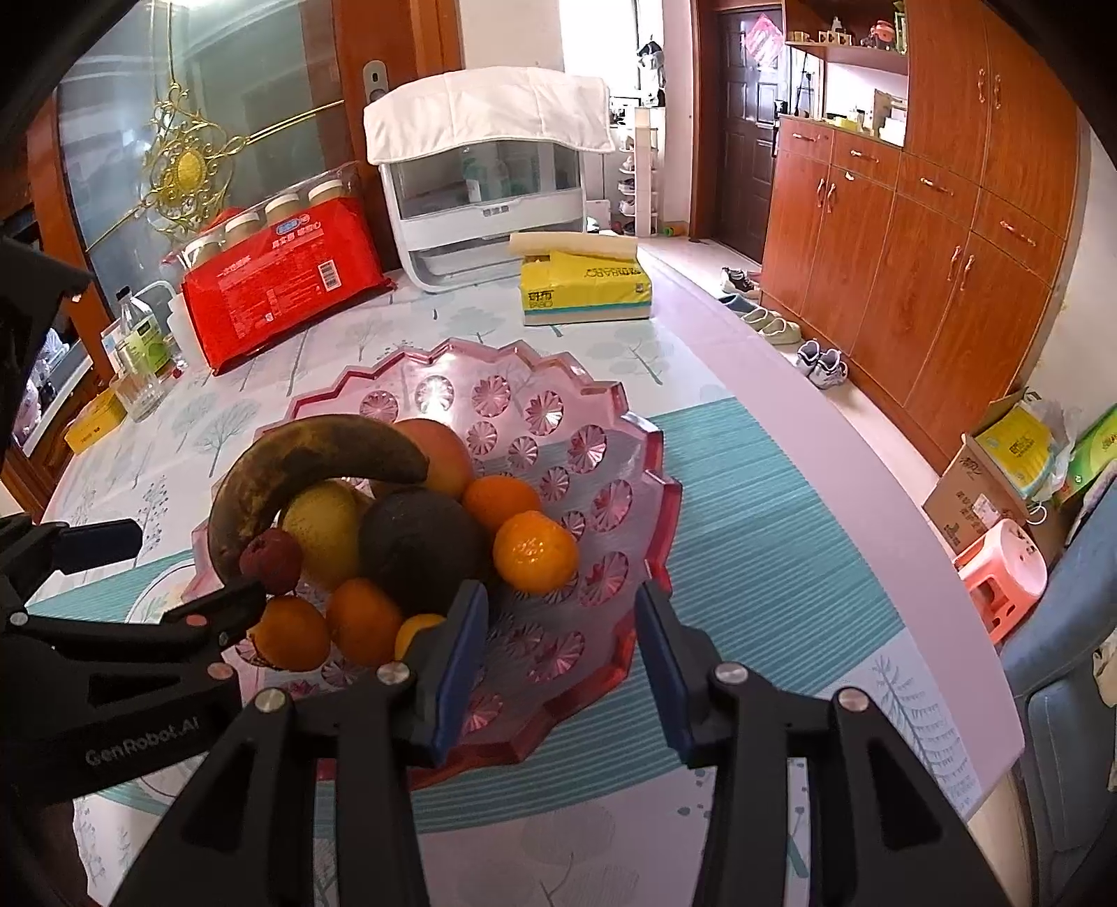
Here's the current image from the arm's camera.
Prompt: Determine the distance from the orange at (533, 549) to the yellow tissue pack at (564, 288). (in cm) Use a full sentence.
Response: The actual distance between the orange at (533, 549) and the yellow tissue pack at (564, 288) is close to 30.5 cm.

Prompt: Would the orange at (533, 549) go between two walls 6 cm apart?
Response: yes

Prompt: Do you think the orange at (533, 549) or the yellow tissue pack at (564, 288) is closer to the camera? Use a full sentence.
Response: Of the orange at (533, 549) and the yellow tissue pack at (564, 288), the camera is closer to the orange.

